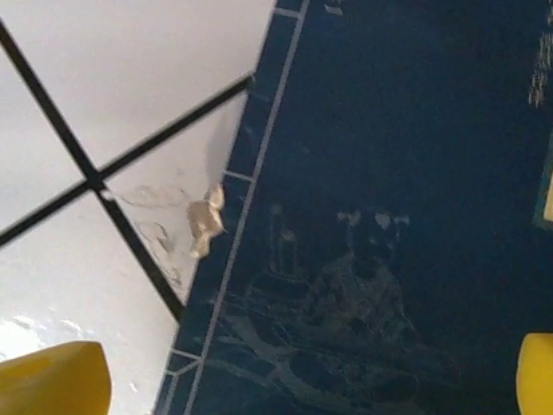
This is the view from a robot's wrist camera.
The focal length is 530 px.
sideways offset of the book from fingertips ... 2 inches right.
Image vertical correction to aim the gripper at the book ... Up.
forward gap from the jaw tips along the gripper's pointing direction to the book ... 2 inches.
